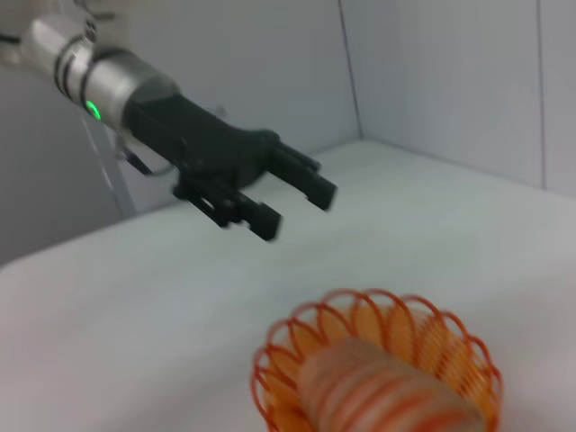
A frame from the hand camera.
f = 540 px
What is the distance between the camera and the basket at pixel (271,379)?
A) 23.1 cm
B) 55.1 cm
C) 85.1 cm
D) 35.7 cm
D) 35.7 cm
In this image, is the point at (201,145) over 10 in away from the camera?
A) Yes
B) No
A) Yes
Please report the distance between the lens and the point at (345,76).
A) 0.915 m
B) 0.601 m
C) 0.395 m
A) 0.915 m
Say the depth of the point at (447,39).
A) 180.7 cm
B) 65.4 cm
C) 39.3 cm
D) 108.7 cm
B) 65.4 cm
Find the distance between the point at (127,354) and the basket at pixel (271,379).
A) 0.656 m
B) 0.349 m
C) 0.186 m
C) 0.186 m
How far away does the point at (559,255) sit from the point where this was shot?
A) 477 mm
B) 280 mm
A) 477 mm
